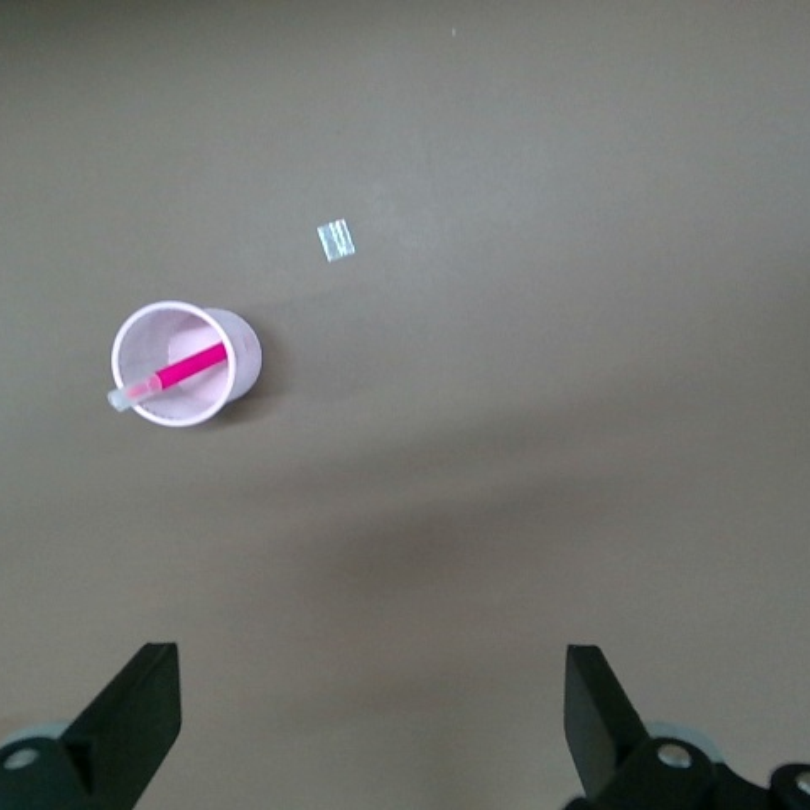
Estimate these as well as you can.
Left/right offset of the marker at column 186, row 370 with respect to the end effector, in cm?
16.9 cm to the left
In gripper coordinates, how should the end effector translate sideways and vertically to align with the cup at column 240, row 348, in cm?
12.7 cm to the left, 8.1 cm up
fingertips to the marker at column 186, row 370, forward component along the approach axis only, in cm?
34.9 cm
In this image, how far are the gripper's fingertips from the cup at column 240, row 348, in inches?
15.1 in
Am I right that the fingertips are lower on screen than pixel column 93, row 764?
no
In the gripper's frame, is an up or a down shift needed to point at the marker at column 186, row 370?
up
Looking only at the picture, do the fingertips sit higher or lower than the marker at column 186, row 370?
lower
